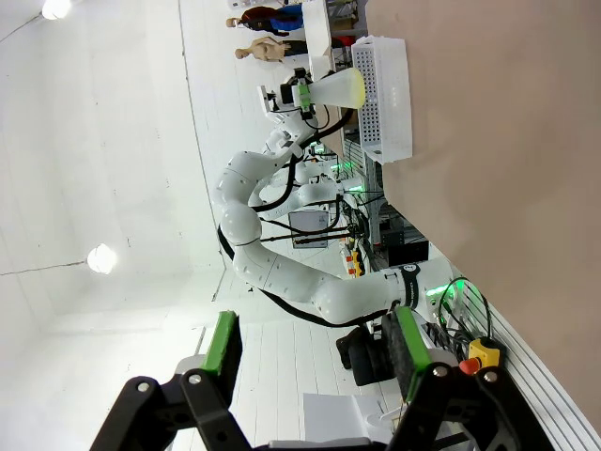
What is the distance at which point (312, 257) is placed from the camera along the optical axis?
12.148 feet

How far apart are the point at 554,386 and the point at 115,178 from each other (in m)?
5.108

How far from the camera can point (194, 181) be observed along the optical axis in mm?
4543

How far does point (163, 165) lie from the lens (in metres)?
4.398

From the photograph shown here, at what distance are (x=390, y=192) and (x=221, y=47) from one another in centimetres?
405.2

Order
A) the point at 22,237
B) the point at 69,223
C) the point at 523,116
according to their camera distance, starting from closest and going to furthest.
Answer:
the point at 523,116
the point at 22,237
the point at 69,223

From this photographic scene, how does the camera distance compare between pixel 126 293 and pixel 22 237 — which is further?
pixel 126 293

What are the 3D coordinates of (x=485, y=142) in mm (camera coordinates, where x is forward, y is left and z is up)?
(429, -261, 127)

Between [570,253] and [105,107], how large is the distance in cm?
510.4

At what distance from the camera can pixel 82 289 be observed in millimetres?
4572

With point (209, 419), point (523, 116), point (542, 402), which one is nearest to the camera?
point (209, 419)

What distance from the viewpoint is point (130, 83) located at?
3934mm

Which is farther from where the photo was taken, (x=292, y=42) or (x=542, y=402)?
(x=292, y=42)

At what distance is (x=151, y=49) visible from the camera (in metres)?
3.824

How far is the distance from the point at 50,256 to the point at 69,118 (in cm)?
203.1

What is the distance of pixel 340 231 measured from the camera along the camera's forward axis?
2.616 metres

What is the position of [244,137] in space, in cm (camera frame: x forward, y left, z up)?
(446.7, 80.4, 126.8)

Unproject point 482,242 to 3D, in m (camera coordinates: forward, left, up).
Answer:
(0.485, -0.282, -0.019)

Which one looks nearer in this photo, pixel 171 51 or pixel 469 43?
pixel 469 43

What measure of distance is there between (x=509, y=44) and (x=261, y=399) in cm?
274.5

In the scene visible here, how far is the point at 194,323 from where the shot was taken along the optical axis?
372.5 cm

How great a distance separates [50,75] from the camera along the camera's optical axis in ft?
11.808

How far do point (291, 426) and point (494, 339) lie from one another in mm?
1998
